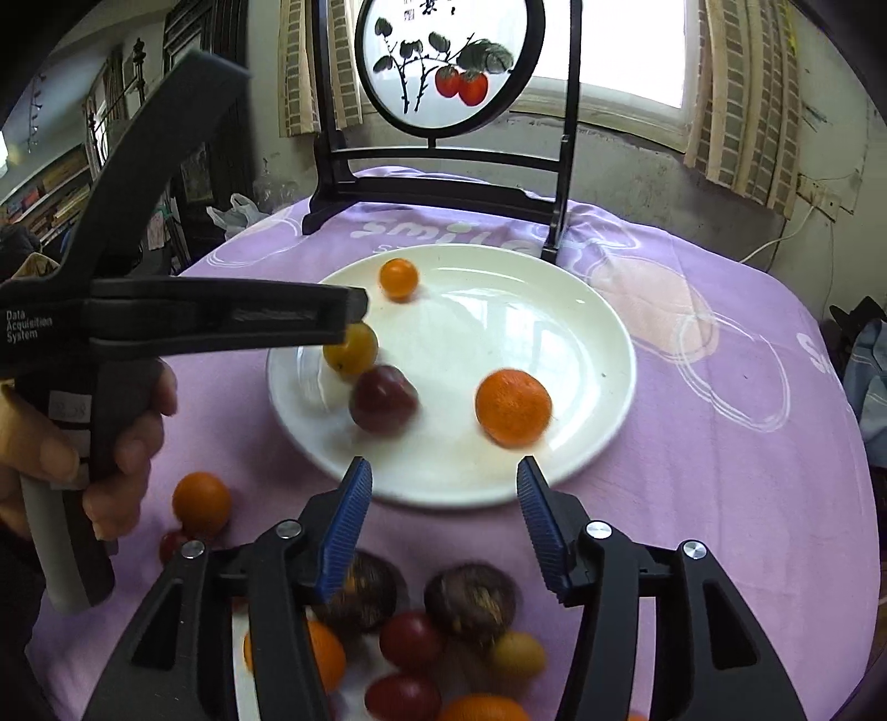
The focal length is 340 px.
[request] With a depth crop keeping only points farther than some threshold, which of the dark red plum or the small orange fruit at <398, 278> could be kept while the other is removed?
[reply] the small orange fruit
[request] Suppose you list the objects from nearest to farthest relative to the camera. Is the small orange fruit at <398, 278> listed later than the dark red plum?
[reply] yes
[request] Reading the picture as a north-up map, is the dark red plum further south than the small orange fruit at <398, 278>?
[reply] yes
